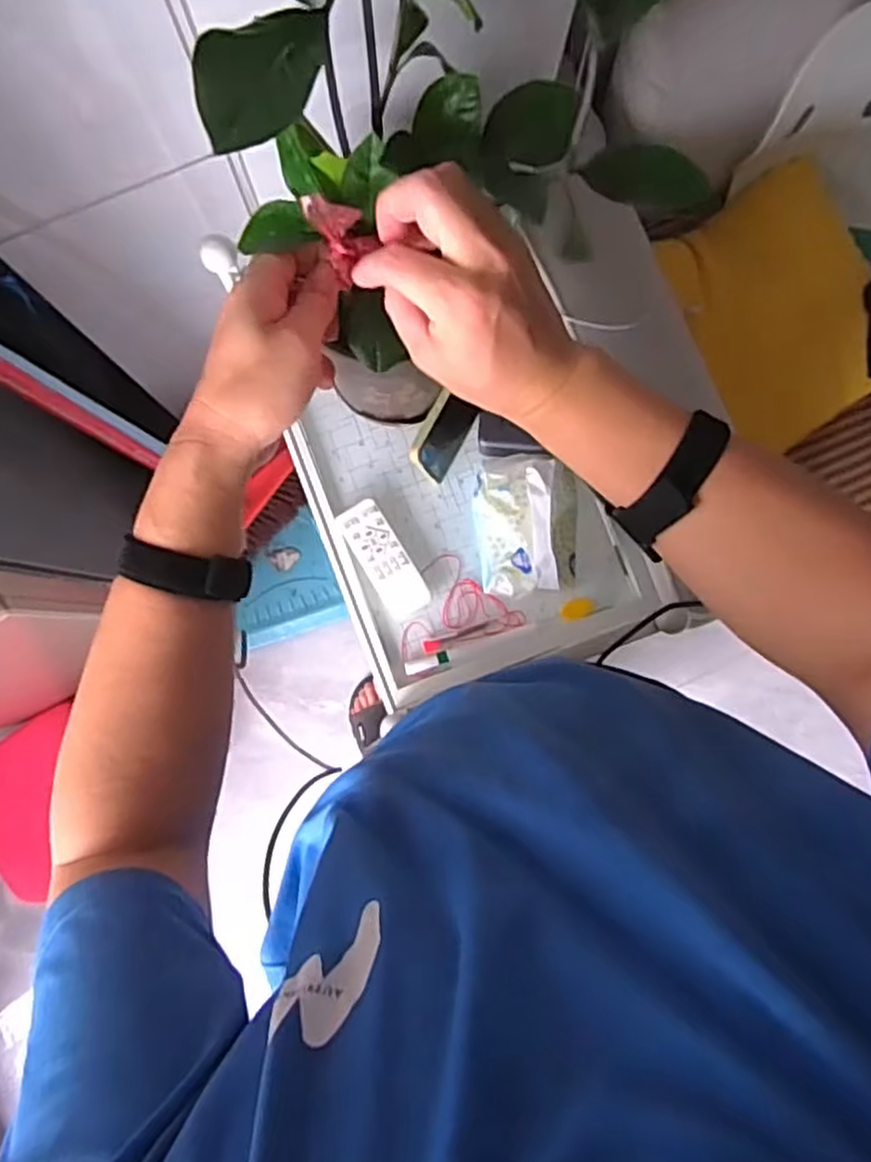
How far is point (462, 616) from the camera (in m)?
0.716
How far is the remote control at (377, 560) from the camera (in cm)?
71.7
